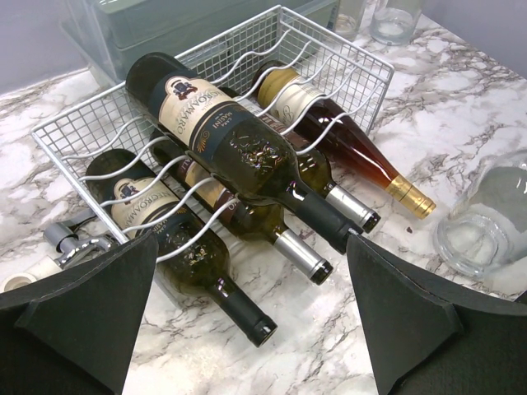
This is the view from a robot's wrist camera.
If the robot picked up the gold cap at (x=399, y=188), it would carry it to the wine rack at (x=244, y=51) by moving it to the left in the frame.
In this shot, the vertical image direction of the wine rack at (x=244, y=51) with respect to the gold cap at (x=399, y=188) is up.
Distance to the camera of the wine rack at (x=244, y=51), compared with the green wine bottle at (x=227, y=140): farther.
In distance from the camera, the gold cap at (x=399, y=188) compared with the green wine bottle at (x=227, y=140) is farther.
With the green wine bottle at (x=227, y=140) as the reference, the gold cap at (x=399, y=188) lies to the right in the picture.
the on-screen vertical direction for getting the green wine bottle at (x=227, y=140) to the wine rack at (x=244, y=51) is up
